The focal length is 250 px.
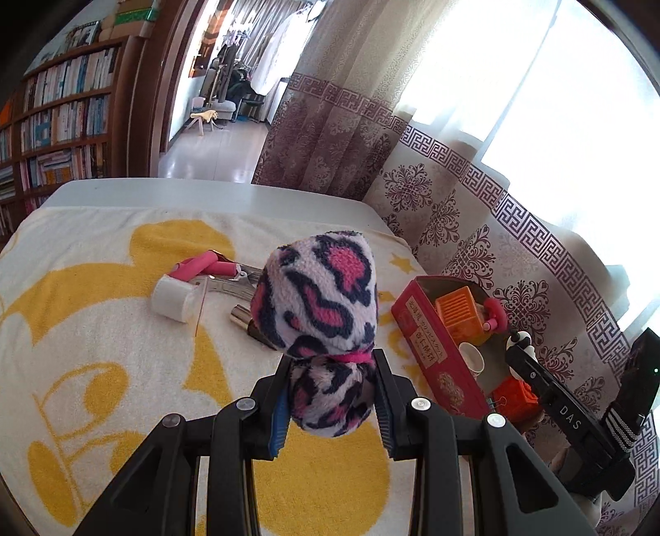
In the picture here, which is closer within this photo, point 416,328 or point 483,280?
point 416,328

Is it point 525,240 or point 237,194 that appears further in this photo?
point 237,194

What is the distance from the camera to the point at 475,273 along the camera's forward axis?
382 millimetres

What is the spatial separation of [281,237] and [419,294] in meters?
0.219

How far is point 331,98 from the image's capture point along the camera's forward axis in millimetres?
439

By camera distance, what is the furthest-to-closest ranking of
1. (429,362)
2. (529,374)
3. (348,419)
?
(429,362) → (529,374) → (348,419)

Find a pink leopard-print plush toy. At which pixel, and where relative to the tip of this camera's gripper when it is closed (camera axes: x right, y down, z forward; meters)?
[322,305], offset (-0.003, -0.030, -0.053)

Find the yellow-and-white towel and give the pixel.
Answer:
(103, 351)

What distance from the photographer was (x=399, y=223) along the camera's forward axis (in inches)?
25.19

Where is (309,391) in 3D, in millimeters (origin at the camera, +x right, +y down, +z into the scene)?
(-9, 35, 84)

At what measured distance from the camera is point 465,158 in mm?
452

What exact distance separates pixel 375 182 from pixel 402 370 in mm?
493

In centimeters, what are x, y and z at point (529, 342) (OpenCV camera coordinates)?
(18.0, 4.8, 18.0)

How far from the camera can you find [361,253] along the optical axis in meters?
0.086

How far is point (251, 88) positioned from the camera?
113.75 inches

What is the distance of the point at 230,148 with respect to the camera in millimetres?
2423

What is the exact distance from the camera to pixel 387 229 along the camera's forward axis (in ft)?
1.801

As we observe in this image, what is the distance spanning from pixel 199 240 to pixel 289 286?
29.5 centimetres

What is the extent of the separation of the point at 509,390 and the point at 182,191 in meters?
0.619

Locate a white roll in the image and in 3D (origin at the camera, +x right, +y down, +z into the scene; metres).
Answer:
(173, 299), at (-0.144, 0.008, 0.196)
